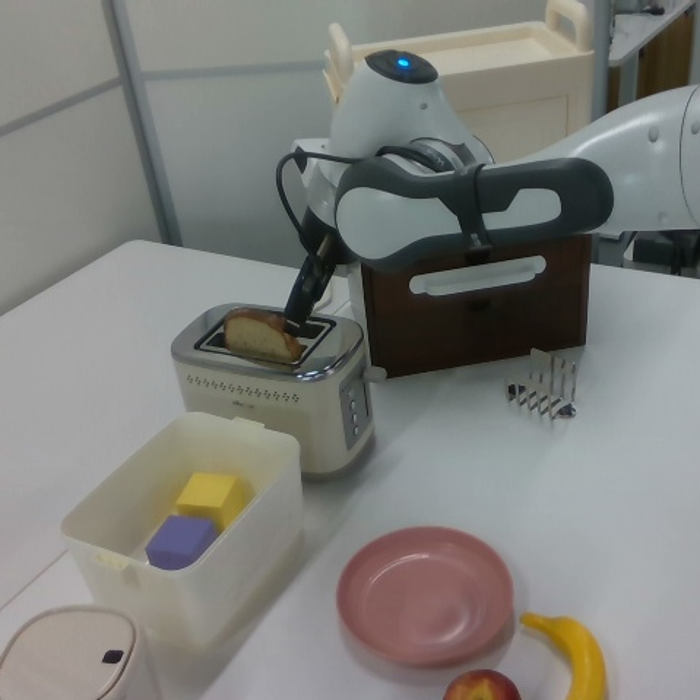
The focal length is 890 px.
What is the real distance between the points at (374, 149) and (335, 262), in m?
0.158
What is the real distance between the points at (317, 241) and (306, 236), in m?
0.018
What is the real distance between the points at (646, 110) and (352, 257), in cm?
38.5
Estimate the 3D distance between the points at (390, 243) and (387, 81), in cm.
15.6
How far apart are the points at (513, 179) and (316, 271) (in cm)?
33.4
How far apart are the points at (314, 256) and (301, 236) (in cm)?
2.7
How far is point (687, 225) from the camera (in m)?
0.700
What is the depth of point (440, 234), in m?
0.752
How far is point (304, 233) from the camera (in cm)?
96.4
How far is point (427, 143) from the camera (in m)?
0.822
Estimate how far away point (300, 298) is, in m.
0.973
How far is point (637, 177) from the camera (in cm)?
67.5
